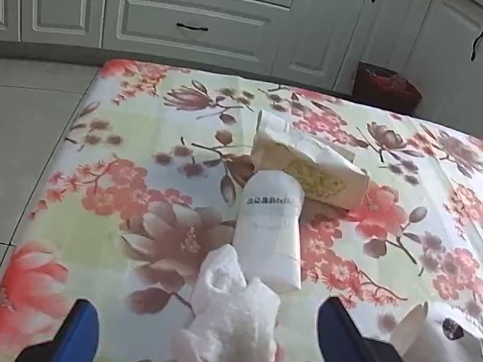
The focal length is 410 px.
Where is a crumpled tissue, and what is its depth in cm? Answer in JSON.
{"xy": [230, 331], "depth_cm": 17.2}
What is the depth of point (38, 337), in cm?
19.5
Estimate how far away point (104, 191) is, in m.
0.28
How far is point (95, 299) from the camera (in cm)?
21.9
